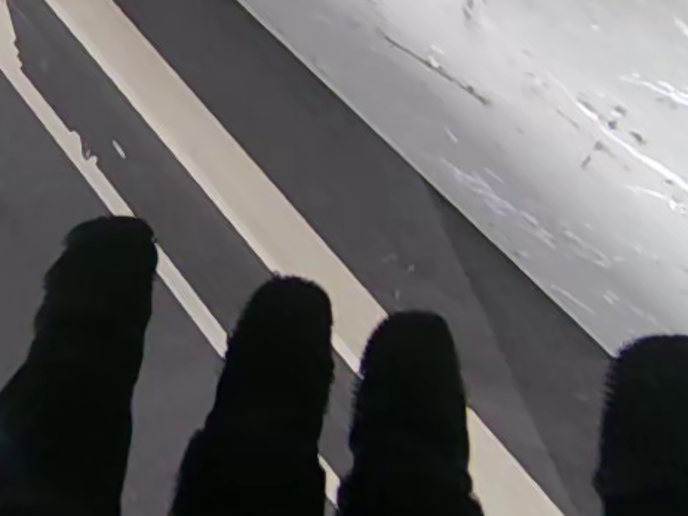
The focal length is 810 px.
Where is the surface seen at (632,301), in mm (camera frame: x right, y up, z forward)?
(121, -18, 410)

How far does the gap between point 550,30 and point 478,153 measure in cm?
13.1

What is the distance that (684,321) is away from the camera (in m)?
0.382

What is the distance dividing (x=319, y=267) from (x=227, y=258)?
0.192 ft

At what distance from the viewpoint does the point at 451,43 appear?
1.159ft

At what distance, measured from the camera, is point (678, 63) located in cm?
25.6

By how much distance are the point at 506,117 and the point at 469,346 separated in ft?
0.595

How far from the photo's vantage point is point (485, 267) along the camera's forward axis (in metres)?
0.517

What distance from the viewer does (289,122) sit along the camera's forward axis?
0.540 m

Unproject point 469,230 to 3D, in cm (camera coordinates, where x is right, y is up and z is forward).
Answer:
(6.8, 1.7, 52.0)

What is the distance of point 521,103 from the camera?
1.135 ft

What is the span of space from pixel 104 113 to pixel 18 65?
0.258 feet

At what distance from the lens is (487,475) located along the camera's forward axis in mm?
496

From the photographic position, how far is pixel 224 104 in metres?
0.544

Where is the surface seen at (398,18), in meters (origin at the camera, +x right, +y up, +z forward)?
(0.021, 0.106, 0.373)

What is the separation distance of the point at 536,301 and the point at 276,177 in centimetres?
16.8

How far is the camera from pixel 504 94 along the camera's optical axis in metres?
0.350
